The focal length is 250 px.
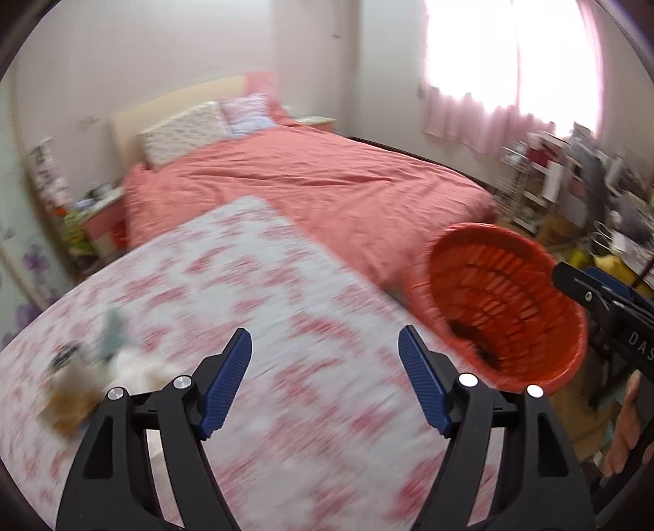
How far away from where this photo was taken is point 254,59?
1.706m

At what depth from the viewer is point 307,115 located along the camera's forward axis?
8.060 ft

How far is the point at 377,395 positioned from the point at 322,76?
121.30 inches

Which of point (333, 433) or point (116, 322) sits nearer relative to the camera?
point (333, 433)

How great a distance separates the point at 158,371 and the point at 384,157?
1403 mm

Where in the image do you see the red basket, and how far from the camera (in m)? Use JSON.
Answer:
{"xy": [507, 311], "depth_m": 0.371}

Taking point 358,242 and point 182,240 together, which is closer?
point 182,240

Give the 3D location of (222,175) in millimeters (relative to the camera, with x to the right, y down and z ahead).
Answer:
(-569, -501, 1243)

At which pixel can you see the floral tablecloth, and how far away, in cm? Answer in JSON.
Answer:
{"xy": [245, 294], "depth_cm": 26.6}

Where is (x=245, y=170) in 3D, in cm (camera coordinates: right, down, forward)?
(-42.4, -51.0, 122.8)

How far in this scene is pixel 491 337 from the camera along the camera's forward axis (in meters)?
0.407

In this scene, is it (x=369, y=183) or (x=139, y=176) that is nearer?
(x=369, y=183)

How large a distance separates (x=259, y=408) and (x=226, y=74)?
2502mm

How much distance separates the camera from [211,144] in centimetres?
164.9

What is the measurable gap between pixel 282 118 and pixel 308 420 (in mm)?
2417

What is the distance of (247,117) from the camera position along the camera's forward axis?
1.798 metres

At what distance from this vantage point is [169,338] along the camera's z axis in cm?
22.2

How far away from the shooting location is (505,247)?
1.133ft

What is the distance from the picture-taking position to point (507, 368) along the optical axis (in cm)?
33.5
